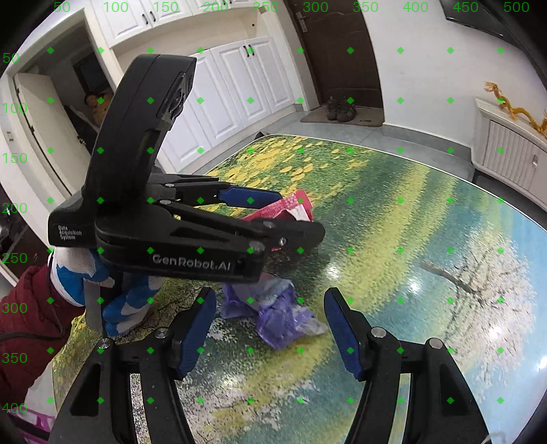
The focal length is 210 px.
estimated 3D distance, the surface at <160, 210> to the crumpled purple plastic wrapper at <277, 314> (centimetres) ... 7.8
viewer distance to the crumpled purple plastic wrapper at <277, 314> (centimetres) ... 10.2
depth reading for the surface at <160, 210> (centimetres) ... 9.2
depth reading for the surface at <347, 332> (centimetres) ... 7.9
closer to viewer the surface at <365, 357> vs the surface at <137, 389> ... surface at <365, 357>
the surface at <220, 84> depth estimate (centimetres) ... 134.3
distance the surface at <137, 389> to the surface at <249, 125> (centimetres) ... 196.5
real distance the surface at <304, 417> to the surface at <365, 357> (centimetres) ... 6.0
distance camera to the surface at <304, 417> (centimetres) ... 8.3
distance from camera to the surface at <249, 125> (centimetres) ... 170.5
